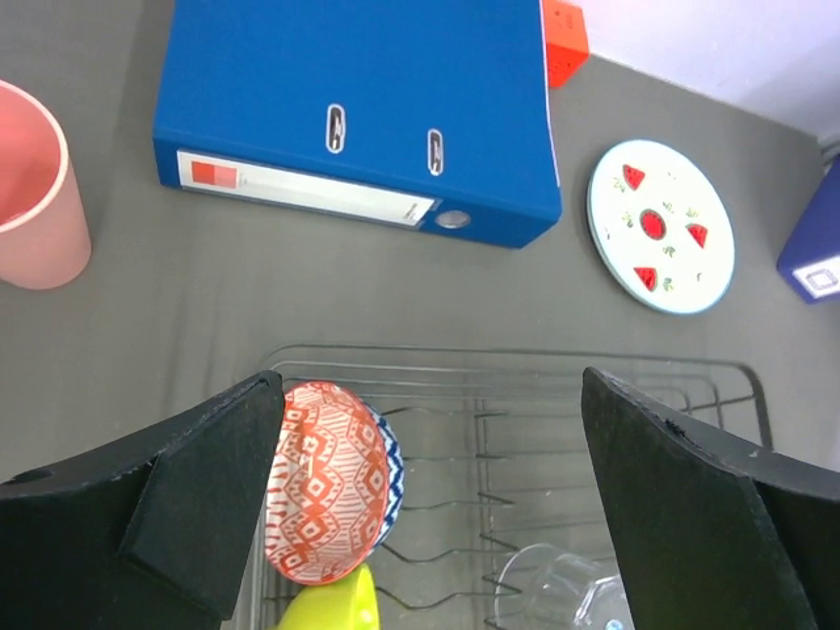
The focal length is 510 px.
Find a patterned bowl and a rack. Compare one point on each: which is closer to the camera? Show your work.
Patterned bowl: at (328, 482), depth ≈ 28.5 cm
Rack: at (486, 420), depth ≈ 44.8 cm
Compare the depths: 28.5 < 44.8
Answer: patterned bowl
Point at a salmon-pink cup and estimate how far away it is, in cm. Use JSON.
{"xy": [45, 239], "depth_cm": 26.9}
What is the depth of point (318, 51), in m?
0.389
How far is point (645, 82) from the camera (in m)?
0.644
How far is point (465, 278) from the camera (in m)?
0.474
